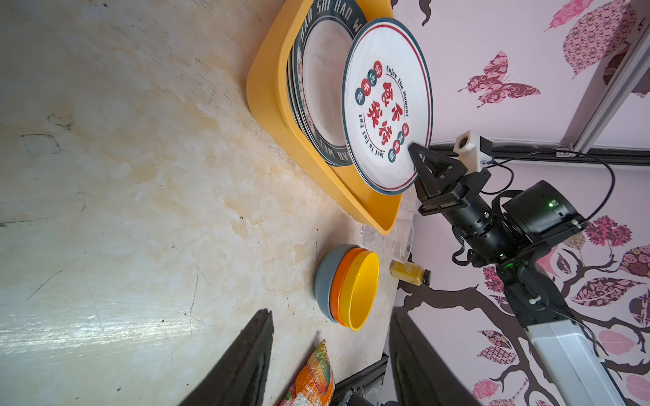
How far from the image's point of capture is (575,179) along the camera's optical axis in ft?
2.304

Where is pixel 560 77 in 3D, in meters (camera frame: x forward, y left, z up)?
(0.552, -0.570, 0.266)

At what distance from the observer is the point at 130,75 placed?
0.157 metres

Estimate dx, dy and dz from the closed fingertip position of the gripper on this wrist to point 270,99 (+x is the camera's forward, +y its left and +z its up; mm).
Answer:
(95, 47, 124)

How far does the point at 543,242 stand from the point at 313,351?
1.240ft

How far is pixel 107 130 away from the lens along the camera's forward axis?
15.1 cm

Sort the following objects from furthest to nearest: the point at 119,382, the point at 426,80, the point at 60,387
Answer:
the point at 426,80 → the point at 119,382 → the point at 60,387

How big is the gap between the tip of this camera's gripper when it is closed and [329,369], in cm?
37.1

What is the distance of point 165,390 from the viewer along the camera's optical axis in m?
0.202

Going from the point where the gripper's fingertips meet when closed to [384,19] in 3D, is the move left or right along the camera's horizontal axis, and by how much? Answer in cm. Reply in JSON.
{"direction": "right", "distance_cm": 6.5}

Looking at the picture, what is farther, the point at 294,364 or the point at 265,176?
the point at 294,364

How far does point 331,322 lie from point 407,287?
0.486m

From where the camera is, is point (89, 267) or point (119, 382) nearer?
point (89, 267)

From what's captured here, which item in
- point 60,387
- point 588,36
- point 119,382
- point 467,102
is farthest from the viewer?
point 467,102

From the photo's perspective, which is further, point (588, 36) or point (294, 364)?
point (588, 36)

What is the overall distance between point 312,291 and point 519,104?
29.58 inches

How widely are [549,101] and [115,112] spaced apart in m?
0.899

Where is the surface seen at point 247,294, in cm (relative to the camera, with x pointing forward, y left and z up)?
(26.1, 9.2, -10.9)

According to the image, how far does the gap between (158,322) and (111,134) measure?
0.143 meters

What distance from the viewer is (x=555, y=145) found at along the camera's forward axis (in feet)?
2.425

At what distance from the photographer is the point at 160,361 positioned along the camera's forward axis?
0.196 metres

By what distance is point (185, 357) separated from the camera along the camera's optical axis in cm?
21.3

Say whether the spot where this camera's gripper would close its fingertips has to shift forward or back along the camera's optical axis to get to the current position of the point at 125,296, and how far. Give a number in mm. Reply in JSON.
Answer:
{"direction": "forward", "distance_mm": 76}

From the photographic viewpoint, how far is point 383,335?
709 mm

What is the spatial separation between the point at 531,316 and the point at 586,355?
0.189 feet

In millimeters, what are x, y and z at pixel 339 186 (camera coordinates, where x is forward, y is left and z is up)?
(260, -14, 8)

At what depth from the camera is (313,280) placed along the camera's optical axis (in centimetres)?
36.9
